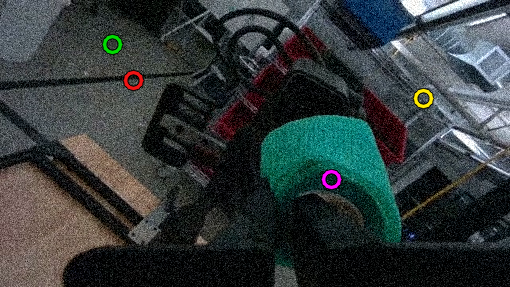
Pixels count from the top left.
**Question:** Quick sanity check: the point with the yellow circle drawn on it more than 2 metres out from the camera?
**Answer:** Yep

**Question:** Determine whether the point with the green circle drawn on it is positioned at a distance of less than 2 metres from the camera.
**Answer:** Nope

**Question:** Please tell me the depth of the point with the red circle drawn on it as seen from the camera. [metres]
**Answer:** Approx. 2.88 metres

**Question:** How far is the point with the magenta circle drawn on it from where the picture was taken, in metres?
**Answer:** Approx. 0.09 metres

